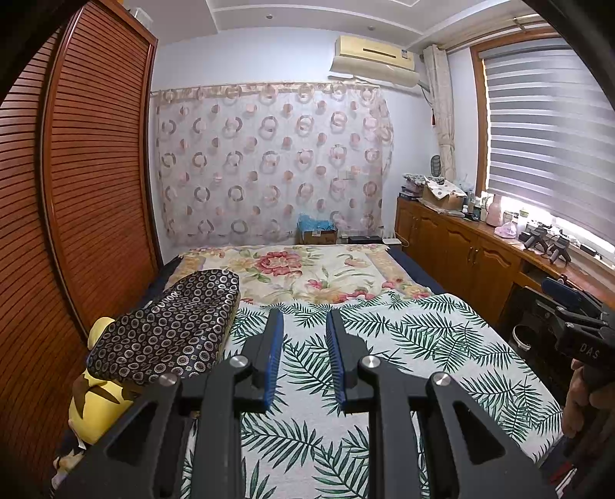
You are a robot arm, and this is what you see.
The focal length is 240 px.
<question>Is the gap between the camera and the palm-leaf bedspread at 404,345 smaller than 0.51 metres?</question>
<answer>Yes.</answer>
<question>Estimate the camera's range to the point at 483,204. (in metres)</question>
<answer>It's roughly 1.460 metres from the lens.</answer>
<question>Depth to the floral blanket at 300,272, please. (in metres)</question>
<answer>Close to 1.238 metres.</answer>
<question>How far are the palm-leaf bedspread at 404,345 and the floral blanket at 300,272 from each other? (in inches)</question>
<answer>I get 34.8 inches.</answer>
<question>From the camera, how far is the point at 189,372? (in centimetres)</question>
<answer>Looks like 22.9 centimetres.</answer>
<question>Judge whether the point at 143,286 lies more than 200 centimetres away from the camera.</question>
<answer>No.</answer>
